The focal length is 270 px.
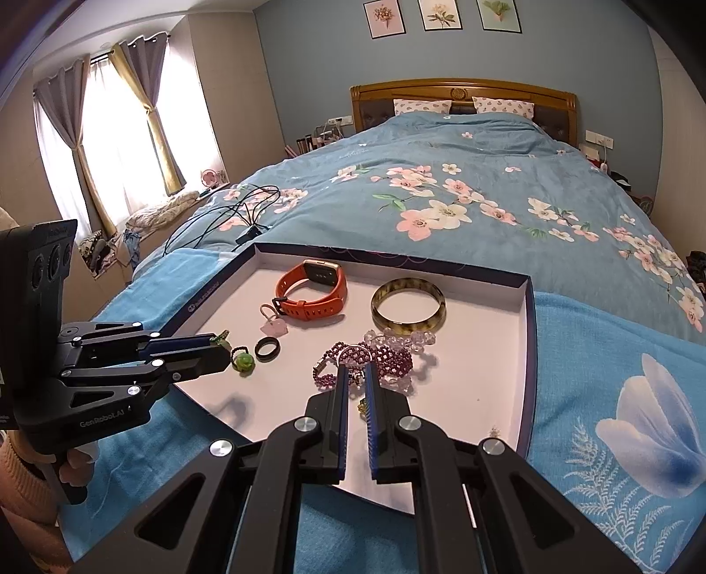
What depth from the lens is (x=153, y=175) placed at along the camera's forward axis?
5.681 ft

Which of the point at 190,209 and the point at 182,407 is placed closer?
the point at 182,407

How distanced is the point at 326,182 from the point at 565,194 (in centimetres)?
77.4

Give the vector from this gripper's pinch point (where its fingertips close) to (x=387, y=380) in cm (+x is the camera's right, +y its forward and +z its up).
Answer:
(2.0, 4.2, -1.2)

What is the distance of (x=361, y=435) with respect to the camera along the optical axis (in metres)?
0.153

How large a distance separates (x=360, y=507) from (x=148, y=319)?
0.327 m

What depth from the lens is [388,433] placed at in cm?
7.8

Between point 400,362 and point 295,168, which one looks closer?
point 400,362

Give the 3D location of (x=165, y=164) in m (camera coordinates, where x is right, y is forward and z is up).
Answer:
(-1.680, 1.734, 1.259)

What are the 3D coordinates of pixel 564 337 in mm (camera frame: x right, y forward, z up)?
(166, 166, -25)

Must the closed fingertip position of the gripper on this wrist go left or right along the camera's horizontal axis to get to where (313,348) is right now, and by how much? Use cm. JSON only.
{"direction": "left", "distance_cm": 3.3}

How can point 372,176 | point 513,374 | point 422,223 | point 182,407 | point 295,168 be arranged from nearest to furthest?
point 513,374
point 182,407
point 422,223
point 372,176
point 295,168

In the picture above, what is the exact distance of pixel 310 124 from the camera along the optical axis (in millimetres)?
2213

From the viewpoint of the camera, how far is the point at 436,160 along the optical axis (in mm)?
738

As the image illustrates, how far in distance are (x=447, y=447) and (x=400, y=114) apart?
206.2 centimetres

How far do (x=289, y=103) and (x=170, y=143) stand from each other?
48.55 inches

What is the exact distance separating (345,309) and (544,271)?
307mm

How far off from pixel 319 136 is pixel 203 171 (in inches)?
45.63

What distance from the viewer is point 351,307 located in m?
0.237

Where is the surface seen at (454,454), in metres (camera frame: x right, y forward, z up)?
(0.028, 0.064, -0.042)

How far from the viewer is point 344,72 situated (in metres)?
1.699

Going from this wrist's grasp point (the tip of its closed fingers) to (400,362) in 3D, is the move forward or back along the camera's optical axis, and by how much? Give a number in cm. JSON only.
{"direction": "forward", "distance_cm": 3.7}

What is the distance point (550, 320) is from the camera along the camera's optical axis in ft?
0.592

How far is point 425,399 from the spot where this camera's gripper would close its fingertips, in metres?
0.061

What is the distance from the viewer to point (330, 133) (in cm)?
214.3

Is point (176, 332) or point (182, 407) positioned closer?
point (182, 407)

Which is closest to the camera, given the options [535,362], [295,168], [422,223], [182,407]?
[535,362]
